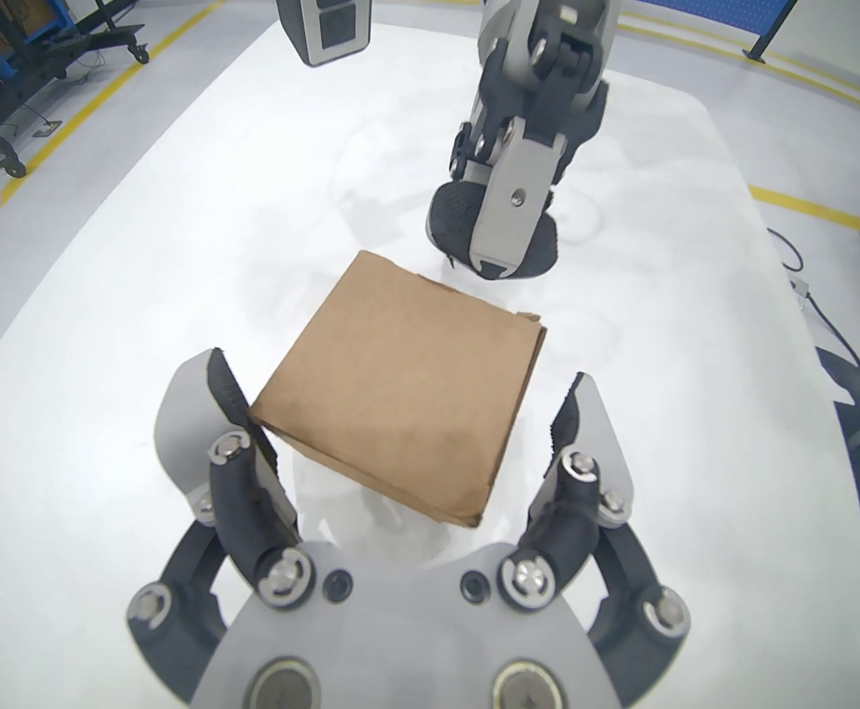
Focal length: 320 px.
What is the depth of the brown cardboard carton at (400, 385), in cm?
10.6
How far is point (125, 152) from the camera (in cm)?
122.1
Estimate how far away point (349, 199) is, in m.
0.259
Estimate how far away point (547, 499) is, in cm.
8.2
